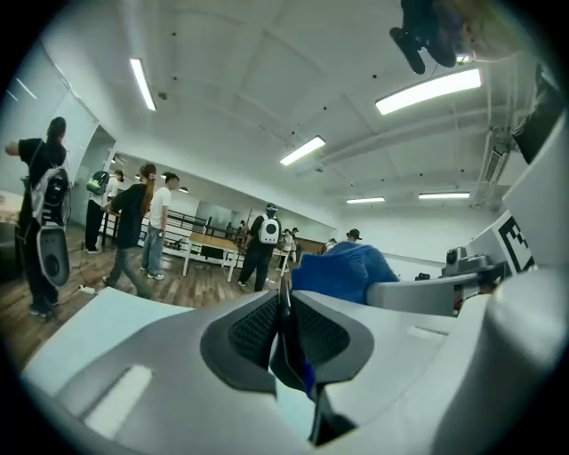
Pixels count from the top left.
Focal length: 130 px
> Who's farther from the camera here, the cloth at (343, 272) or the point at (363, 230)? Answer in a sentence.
Of the cloth at (343, 272) and the point at (363, 230), the camera is farther from the point at (363, 230).
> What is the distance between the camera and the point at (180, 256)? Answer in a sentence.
The distance between the lens and the point at (180, 256) is 2.83 meters.
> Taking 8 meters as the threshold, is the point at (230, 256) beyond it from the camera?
no
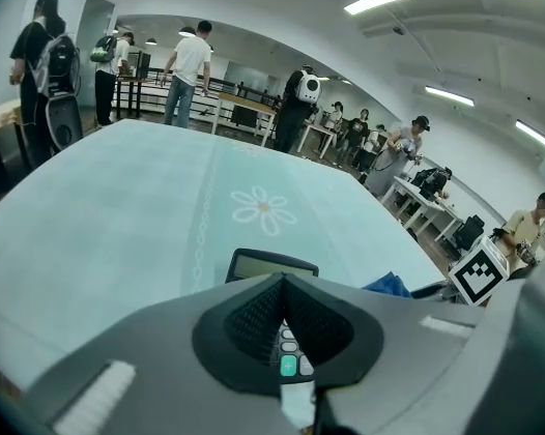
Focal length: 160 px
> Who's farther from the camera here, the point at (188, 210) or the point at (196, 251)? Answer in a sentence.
Of the point at (188, 210) and the point at (196, 251), the camera is farther from the point at (188, 210).
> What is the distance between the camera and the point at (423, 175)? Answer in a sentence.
The distance between the lens and the point at (423, 175) is 3.16 meters.
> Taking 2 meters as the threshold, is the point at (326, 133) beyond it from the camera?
yes
